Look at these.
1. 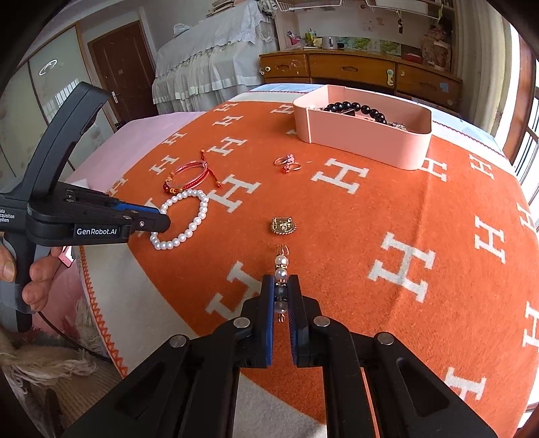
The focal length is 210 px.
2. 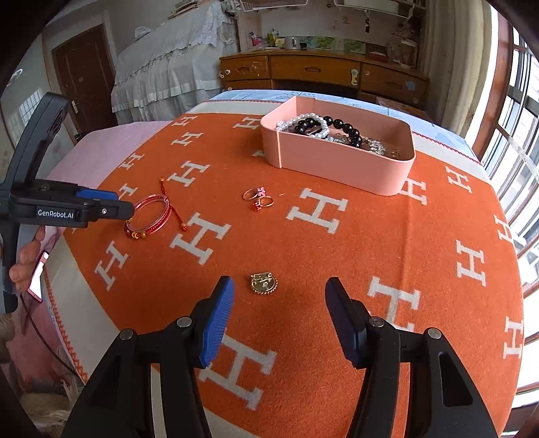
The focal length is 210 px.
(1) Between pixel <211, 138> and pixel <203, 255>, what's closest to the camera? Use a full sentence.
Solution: In this photo, of pixel <211, 138> and pixel <203, 255>, the one closer to the camera is pixel <203, 255>.
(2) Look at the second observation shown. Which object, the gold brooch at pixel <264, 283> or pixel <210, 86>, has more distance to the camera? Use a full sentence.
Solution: Of the gold brooch at pixel <264, 283> and pixel <210, 86>, the one with the larger depth is pixel <210, 86>.
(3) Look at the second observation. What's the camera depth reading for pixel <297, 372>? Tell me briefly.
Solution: The depth of pixel <297, 372> is 11.0 cm.
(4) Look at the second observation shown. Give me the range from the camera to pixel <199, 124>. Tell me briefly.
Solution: The z-distance from the camera to pixel <199, 124> is 33.7 cm.
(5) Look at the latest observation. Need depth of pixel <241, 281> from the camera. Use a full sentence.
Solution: As far as I can tell, pixel <241, 281> is 15.1 cm from the camera.
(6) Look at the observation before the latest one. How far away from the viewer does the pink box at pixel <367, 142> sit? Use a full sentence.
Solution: The distance from the camera to the pink box at pixel <367, 142> is 19.2 cm.
